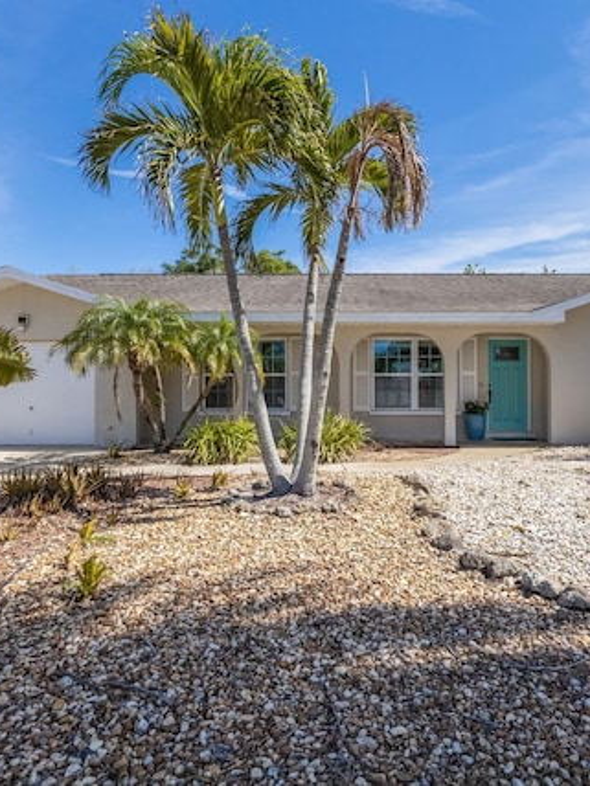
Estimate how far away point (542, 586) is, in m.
4.014
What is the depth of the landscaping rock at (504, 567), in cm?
436.1
